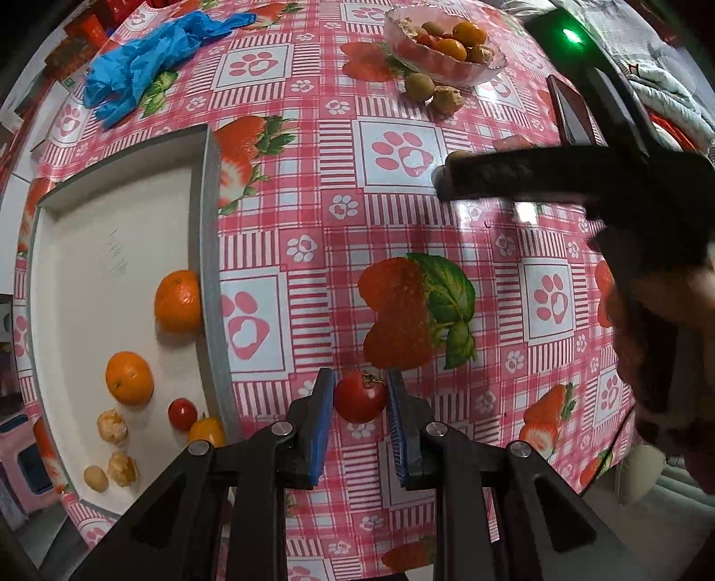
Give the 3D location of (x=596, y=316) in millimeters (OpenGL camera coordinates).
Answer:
(253, -12, -215)

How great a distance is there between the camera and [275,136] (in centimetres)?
17.3

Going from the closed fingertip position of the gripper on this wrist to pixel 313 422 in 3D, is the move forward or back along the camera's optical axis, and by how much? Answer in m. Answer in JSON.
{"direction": "back", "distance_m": 0.048}

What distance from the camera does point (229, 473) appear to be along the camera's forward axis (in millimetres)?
62

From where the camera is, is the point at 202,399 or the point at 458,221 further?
the point at 458,221

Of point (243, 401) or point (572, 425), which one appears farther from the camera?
point (572, 425)

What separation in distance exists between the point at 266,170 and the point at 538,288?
0.775 ft

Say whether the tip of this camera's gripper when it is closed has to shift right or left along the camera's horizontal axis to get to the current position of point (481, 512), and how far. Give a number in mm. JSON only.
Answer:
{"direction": "right", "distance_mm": 28}

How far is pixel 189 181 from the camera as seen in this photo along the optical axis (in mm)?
160

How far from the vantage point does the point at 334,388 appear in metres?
0.116

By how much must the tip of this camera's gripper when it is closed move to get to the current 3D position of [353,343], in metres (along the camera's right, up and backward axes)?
(-0.004, 0.010, -0.047)

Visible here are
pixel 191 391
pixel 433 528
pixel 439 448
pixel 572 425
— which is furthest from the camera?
pixel 572 425

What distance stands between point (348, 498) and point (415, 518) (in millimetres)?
65

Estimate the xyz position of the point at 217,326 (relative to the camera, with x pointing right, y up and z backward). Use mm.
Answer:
(-87, -13, -151)

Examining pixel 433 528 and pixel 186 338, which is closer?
pixel 186 338

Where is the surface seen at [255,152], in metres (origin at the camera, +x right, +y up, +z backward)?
(-0.078, 0.114, -0.171)

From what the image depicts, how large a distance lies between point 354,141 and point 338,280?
10.9 cm

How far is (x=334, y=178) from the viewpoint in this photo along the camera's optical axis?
180mm

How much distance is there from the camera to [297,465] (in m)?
0.068

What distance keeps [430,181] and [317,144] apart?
0.089 metres

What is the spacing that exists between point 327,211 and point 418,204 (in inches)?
2.58

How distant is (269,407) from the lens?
0.168m

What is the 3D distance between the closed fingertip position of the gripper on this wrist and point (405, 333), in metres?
0.062

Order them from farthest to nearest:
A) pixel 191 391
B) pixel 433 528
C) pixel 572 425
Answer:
pixel 572 425 → pixel 433 528 → pixel 191 391

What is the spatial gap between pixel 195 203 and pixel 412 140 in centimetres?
17.2

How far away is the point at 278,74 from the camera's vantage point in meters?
0.175

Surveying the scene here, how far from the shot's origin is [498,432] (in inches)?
7.54
